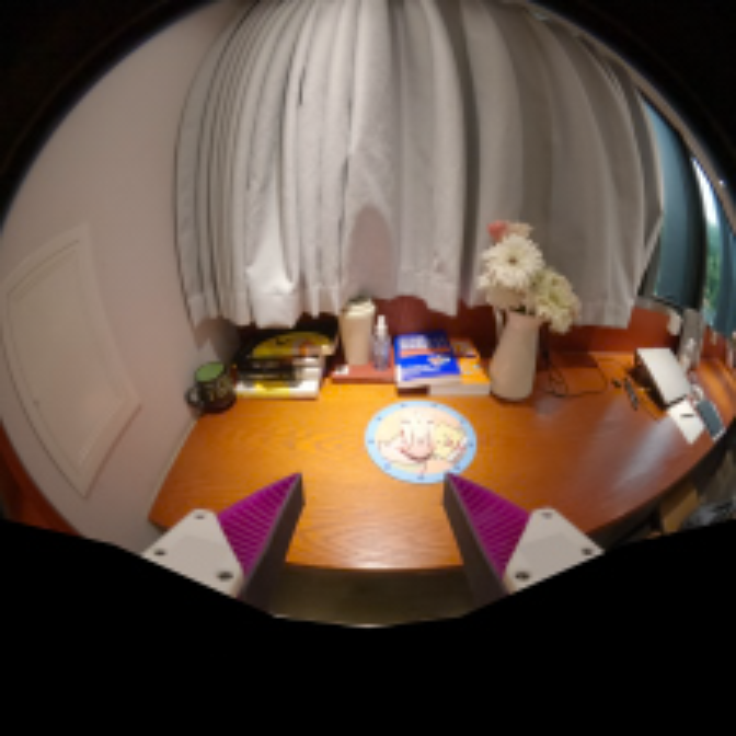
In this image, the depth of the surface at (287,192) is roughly 0.437m.
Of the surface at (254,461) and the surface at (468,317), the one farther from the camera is the surface at (468,317).
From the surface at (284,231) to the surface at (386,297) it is 0.298m.
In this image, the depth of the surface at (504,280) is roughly 0.443m.
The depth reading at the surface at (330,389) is 0.686m.
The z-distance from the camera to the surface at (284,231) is 0.482m.
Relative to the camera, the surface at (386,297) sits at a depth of 0.685m.
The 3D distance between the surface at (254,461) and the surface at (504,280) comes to 0.567m.
